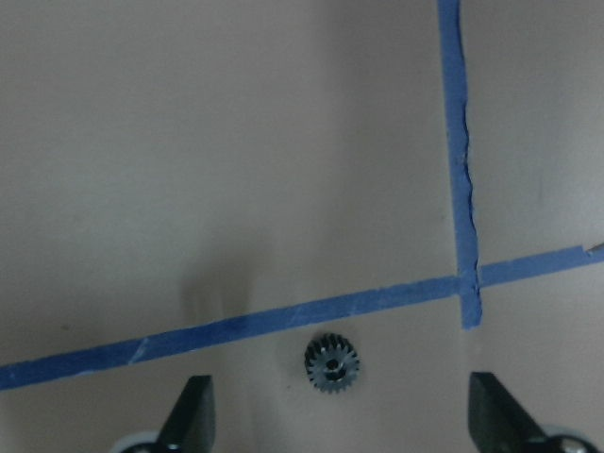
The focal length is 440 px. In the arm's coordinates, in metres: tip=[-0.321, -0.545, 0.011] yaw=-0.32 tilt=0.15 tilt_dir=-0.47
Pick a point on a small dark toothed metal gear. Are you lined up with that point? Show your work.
Small dark toothed metal gear: at (332, 360)
Going straight down, the gripper lands at: (327, 361)
Gap right in the picture ≈ 0.003 m
Gap up in the picture ≈ -0.001 m
Picture right, in the arm's axes = (cos(yaw), sin(yaw)) = (cos(-0.32), sin(-0.32)) = (0.949, -0.315)
Picture up, in the arm's axes = (-sin(yaw), cos(yaw)) = (0.315, 0.949)
Move = gap right × picture right + gap up × picture up = 0.003 × (0.949, -0.315) + (-0.001) × (0.315, 0.949) = (0.003, -0.002) m
Goal = tip + move = (-0.321, -0.545) + (0.003, -0.002) = (-0.318, -0.547) m
Length of the move = √(0.003² + (-0.002)²) = 0.004 m
Lined up (within 0.02 m)? 0.004 < 0.02, so yes
